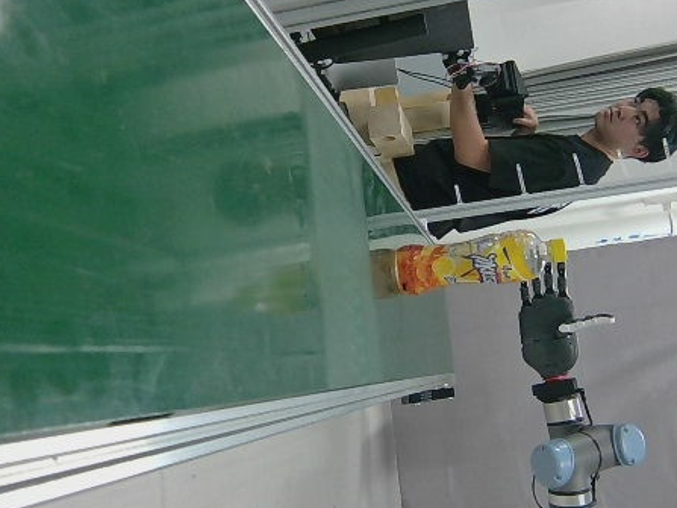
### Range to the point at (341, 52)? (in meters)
1.28 m from the camera.

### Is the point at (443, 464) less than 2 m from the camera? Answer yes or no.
yes

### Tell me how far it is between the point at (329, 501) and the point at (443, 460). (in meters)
About 0.62 m, straight-line.

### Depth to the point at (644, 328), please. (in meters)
The depth is 1.63 m.

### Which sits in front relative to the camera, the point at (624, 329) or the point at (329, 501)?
Should be the point at (329, 501).

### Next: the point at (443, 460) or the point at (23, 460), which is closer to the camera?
It's the point at (23, 460).

